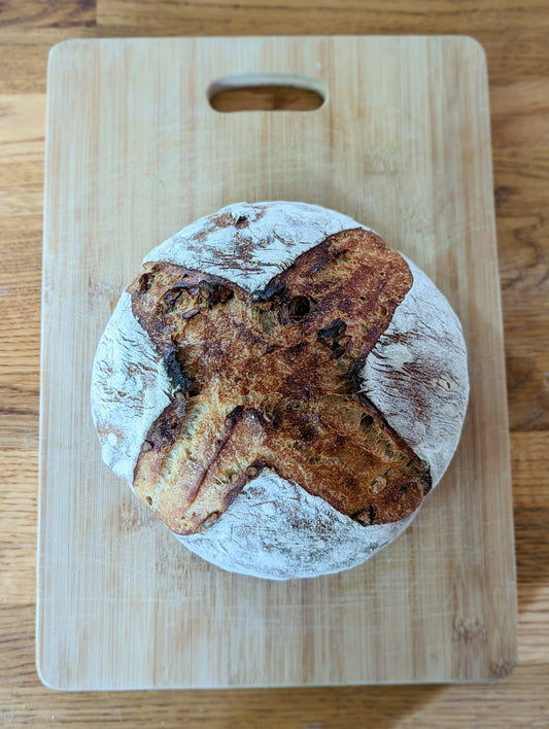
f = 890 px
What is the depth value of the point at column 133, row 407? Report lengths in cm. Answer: 48.1
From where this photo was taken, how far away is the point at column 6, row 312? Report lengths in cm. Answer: 59.3
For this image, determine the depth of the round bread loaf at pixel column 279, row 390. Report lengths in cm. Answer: 45.6
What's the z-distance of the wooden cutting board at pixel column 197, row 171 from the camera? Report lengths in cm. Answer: 57.5
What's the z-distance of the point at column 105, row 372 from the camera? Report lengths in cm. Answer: 49.7
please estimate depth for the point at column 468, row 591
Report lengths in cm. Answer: 55.9
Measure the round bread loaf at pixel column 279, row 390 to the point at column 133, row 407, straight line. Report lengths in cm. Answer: 8.4
